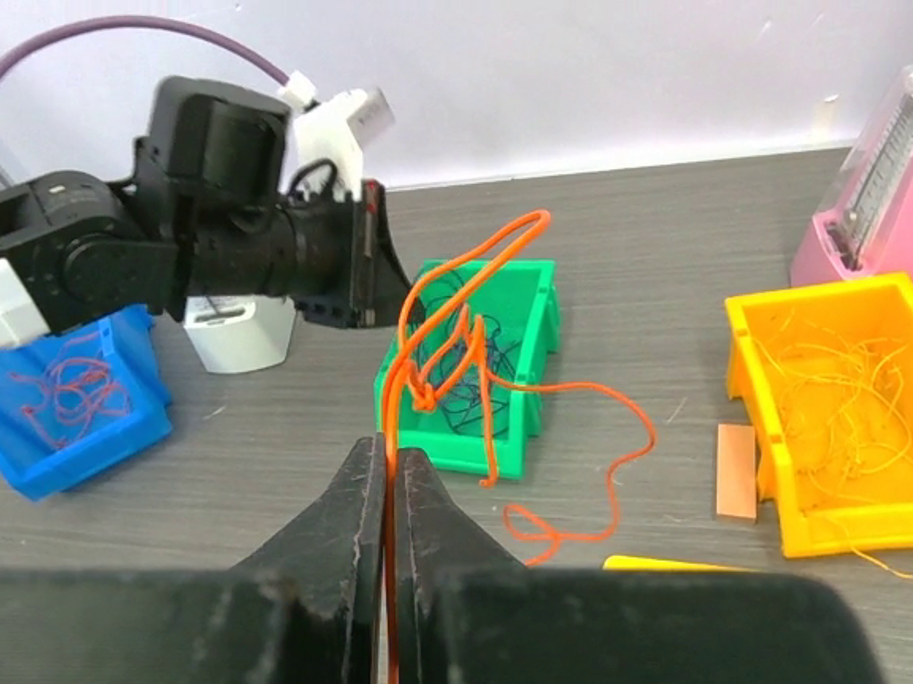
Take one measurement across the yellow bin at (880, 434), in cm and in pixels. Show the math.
True size ≈ 18.4 cm
Edges: (847, 282), (886, 548)
Size in pixels = √((886 − 847)² + (548 − 282)²) = 269 px
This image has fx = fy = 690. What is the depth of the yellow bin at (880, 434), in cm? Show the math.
Depth = focal length × true size / size in pixels = 690 × 18.4 / 269 = 47.2 cm
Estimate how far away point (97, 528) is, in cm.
64.5
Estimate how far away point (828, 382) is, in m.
0.516
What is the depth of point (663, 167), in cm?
72.1
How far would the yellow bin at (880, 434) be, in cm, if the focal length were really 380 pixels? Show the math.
Depth = focal length × true size / size in pixels = 380 × 18.4 / 269 = 26.0 cm
